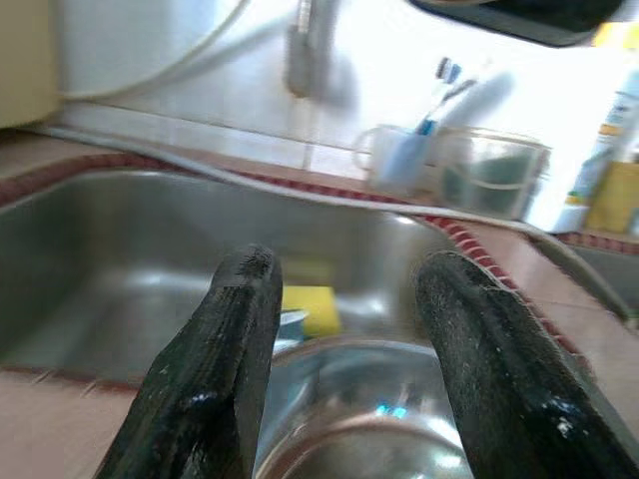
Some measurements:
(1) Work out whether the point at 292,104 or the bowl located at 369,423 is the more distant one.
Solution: The point at 292,104.
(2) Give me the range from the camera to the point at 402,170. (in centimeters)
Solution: 47.5 centimeters.
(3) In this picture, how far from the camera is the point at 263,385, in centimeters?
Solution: 7.9 centimeters.
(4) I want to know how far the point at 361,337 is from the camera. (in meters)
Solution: 0.166 meters.
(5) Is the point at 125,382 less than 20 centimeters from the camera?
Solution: Yes.
